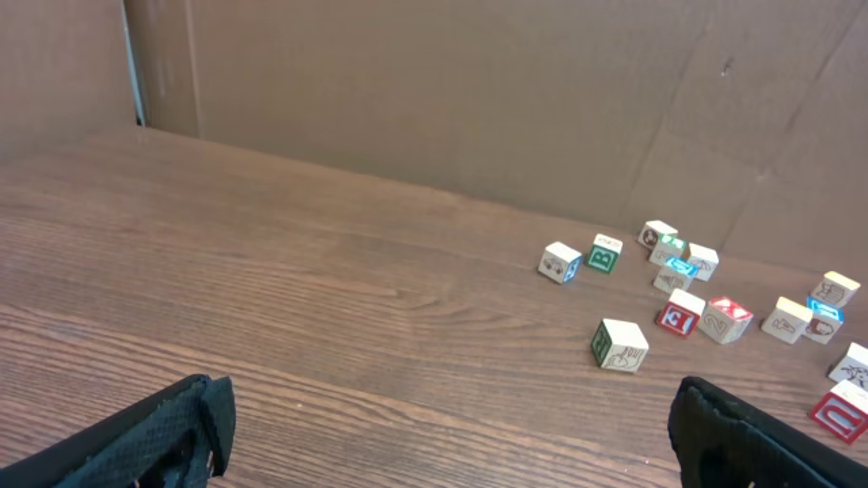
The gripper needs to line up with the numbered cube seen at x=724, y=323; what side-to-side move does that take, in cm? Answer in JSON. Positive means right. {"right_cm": 26.8}
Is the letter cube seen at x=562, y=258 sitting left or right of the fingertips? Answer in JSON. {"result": "right"}
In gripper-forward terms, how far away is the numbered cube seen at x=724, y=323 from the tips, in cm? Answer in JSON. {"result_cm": 26.2}
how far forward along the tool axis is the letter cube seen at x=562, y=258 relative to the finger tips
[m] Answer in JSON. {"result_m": 0.325}
